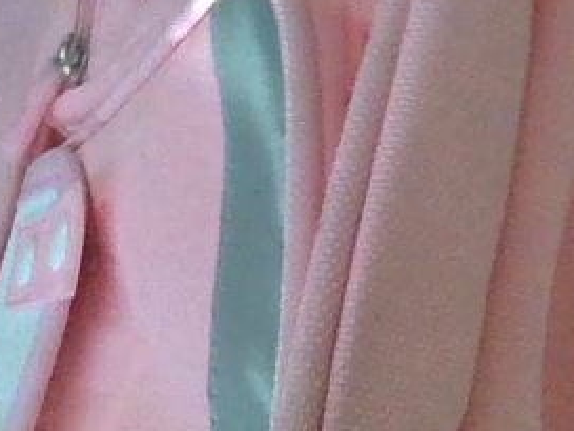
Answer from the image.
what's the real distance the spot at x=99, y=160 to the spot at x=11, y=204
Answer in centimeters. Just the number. 5.0
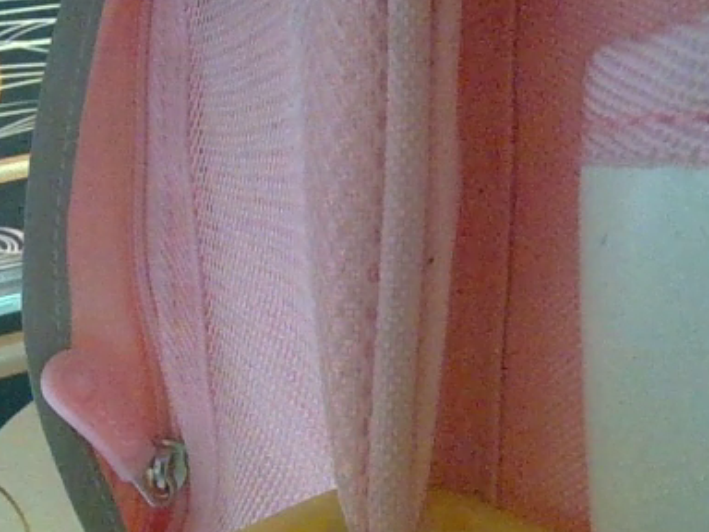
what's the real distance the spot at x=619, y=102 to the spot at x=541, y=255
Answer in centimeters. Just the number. 1.9
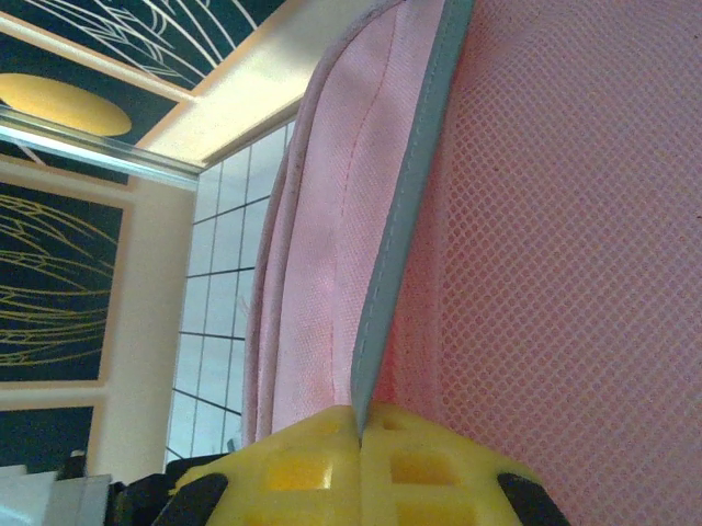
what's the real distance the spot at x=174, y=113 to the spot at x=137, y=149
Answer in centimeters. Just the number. 18.4
